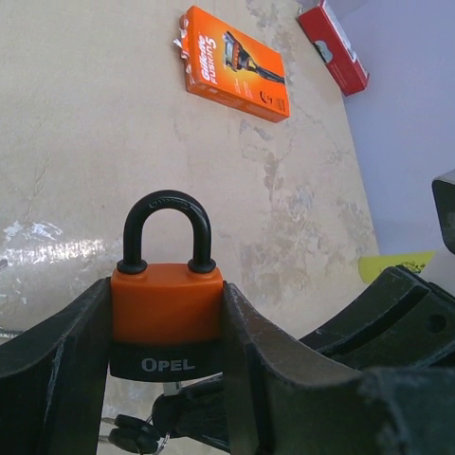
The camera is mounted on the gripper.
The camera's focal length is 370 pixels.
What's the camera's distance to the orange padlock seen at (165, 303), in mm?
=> 132
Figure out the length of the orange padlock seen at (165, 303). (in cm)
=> 7.1
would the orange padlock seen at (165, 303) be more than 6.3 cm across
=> no
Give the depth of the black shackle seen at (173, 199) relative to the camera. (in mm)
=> 129
